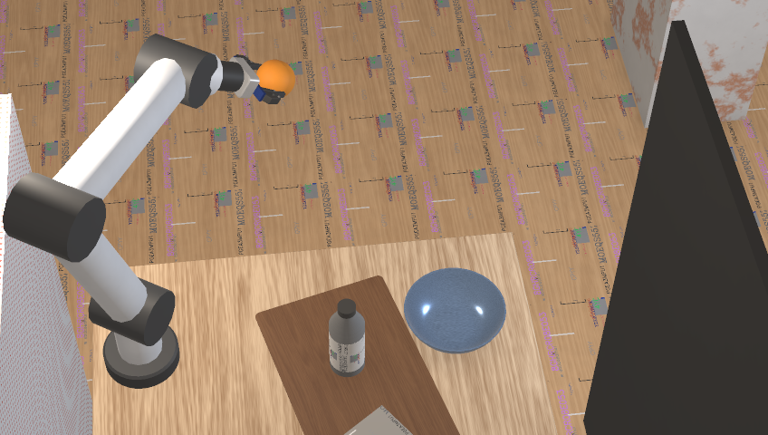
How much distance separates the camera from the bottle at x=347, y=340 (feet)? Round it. 8 feet
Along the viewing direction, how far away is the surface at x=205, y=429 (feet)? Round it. 8 feet
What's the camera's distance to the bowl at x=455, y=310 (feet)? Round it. 8 feet
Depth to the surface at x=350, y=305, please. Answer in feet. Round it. 8 feet
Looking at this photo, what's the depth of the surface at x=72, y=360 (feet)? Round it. 9 feet
